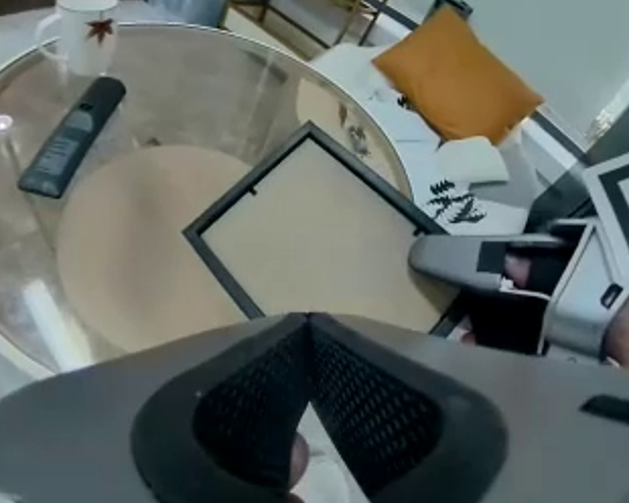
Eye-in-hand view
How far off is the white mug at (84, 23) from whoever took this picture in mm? 230 millimetres
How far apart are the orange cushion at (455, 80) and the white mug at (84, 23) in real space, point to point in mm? 1105 millimetres
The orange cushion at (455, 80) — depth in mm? 926 millimetres
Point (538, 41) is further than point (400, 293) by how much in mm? 745 millimetres
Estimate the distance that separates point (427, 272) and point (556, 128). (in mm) 1582 millimetres
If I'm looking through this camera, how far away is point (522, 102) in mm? 894 millimetres
